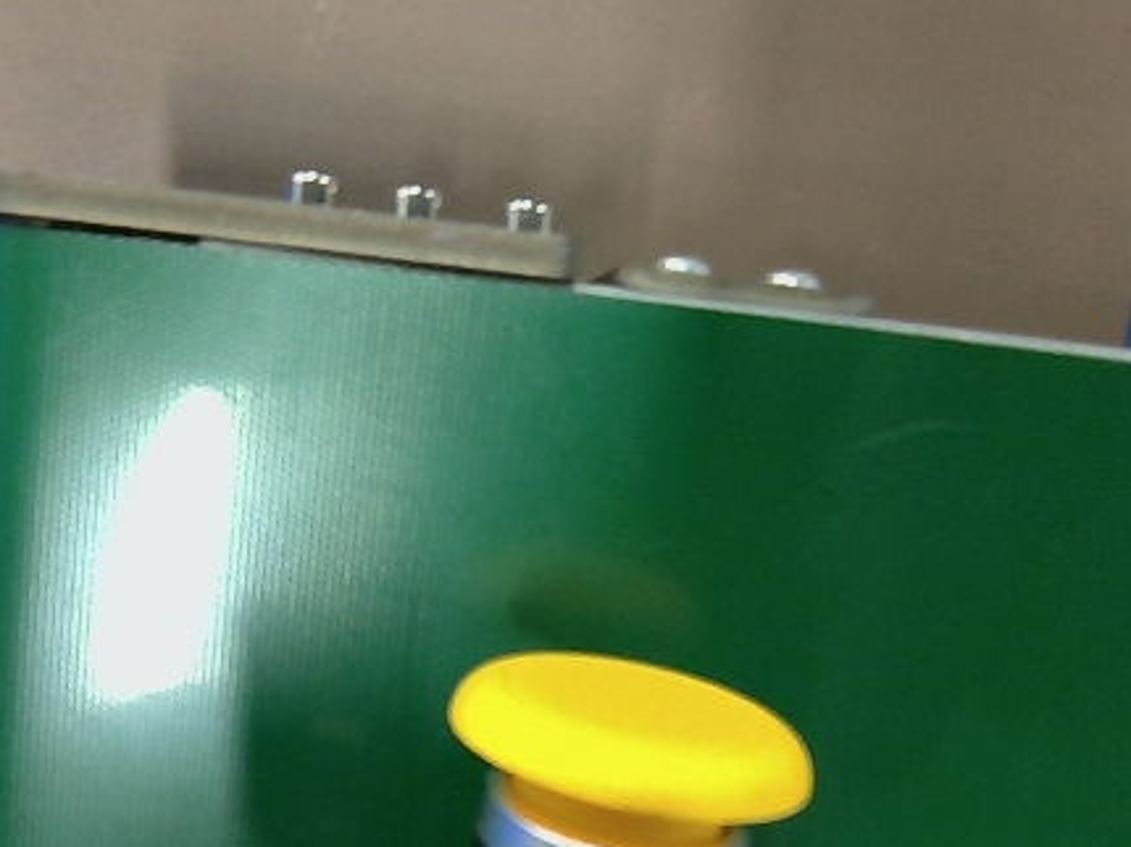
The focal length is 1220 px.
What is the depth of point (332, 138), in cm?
21.6
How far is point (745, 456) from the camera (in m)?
0.157
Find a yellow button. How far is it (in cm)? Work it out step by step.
Pixel: (650, 756)
Opposite edges: (452, 710), (806, 799)
Span in the image = sqrt((806 - 452)^2 + (799 - 710)^2) = 365 px
True span: about 4.5 cm
Distance from the camera = focal length * true span / span in the image = 1220 * 4.5 / 365 = 15.0 cm
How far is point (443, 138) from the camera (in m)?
0.216
